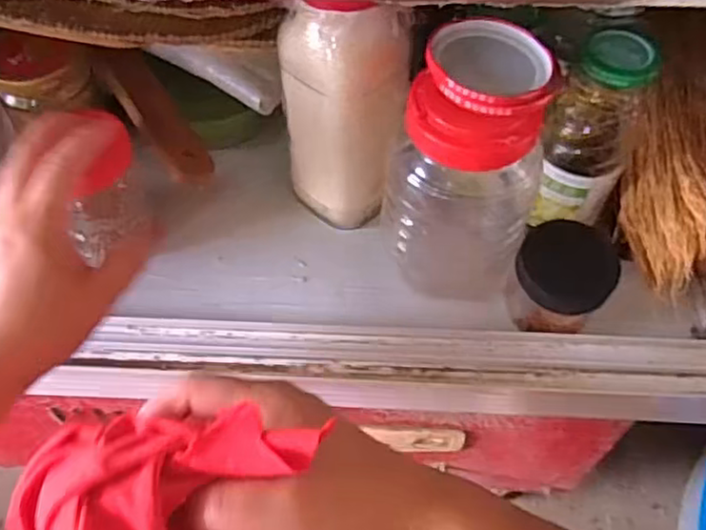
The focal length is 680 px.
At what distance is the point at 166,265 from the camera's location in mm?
495

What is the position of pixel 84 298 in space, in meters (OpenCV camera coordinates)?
(-0.140, 0.017, 0.345)

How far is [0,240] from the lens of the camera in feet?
1.080

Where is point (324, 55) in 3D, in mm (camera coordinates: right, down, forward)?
(-18, -129, 412)

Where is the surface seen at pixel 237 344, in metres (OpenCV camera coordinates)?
(-0.081, 0.055, 0.467)

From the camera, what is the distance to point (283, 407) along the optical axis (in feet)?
0.976

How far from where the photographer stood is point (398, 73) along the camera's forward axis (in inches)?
16.70

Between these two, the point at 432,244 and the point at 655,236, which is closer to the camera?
the point at 655,236

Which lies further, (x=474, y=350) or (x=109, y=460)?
(x=474, y=350)

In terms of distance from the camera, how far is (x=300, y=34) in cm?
40.9

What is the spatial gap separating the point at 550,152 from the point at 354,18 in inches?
6.57

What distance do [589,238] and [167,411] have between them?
0.293 meters

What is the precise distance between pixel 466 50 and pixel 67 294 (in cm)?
26.5

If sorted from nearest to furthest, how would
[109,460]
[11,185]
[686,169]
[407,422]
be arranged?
[109,460] < [11,185] < [686,169] < [407,422]

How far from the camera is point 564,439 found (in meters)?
0.637

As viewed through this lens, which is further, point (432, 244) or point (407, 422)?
point (407, 422)

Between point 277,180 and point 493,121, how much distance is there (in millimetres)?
239

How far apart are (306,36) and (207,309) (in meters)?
0.200

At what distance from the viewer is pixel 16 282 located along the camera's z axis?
0.325m

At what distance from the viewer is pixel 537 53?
1.301ft

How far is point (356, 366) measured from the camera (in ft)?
1.512

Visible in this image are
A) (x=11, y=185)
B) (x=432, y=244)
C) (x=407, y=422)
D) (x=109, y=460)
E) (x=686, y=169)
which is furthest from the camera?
(x=407, y=422)

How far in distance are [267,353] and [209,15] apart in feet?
0.793
